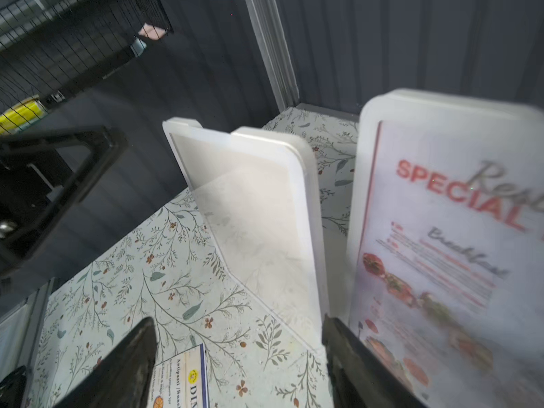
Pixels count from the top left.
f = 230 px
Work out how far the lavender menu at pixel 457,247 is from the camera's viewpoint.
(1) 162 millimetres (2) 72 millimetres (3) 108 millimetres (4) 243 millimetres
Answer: (3) 108 millimetres
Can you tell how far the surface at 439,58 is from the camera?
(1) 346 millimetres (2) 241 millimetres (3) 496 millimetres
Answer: (1) 346 millimetres
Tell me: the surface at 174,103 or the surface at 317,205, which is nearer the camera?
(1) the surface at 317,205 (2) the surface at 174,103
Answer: (1) the surface at 317,205
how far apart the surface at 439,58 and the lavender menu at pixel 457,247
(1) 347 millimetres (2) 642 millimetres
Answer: (1) 347 millimetres
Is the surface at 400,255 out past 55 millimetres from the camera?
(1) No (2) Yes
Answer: (2) Yes
